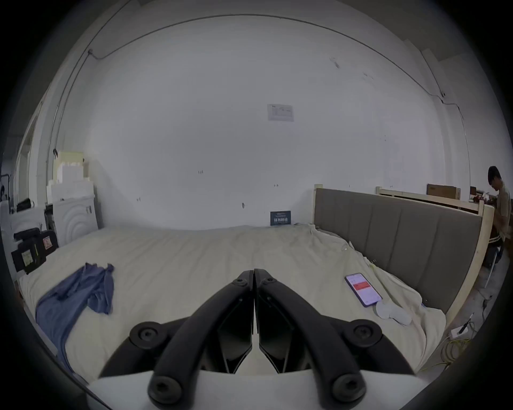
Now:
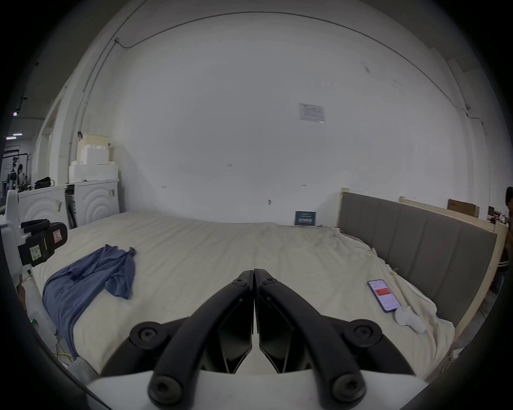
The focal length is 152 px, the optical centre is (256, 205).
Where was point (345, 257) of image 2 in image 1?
[321, 254]
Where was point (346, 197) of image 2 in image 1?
[319, 193]
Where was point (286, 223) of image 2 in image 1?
[261, 224]
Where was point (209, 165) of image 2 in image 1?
[180, 173]
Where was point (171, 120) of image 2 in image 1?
[141, 131]
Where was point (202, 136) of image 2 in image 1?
[172, 145]
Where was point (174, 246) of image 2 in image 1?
[150, 259]
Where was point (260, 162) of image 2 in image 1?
[230, 166]
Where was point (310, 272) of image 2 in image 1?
[285, 273]
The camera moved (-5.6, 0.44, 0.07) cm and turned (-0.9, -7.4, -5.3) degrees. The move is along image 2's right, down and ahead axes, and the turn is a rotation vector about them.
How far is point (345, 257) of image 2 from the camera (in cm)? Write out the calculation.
Match in image 1: (321, 254)
Lens distortion: too large to triangulate
Estimated depth: about 62.4 cm
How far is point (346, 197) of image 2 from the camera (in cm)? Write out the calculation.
Match in image 1: (319, 193)
Lens distortion: too large to triangulate
Estimated depth: about 101.3 cm
